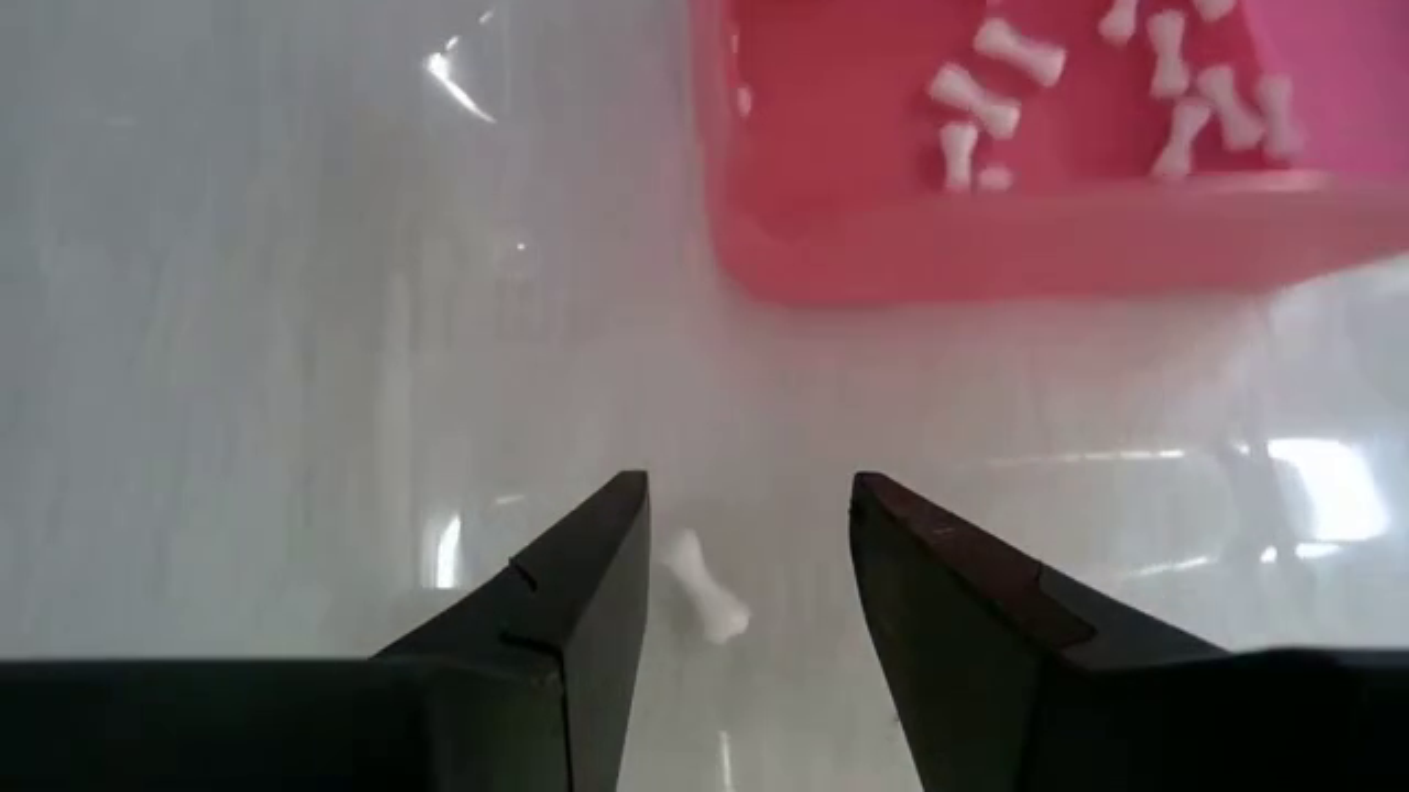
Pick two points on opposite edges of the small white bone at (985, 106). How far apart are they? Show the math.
Real size ≈ 2.4 cm
Opposite edges: (936, 77), (1015, 124)
Apparent size = √((1015 − 936)² + (124 − 77)²) = 92 px
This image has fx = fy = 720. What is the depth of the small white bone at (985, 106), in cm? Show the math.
Depth = focal length × real size ÷ apparent size = 720 × 2.4 ÷ 92 = 18.8 cm
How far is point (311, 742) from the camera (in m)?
0.035
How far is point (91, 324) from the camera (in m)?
0.154
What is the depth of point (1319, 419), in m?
0.183
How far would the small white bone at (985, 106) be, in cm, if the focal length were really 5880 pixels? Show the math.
Depth = focal length × real size ÷ apparent size = 5880 × 2.4 ÷ 92 = 153.4 cm
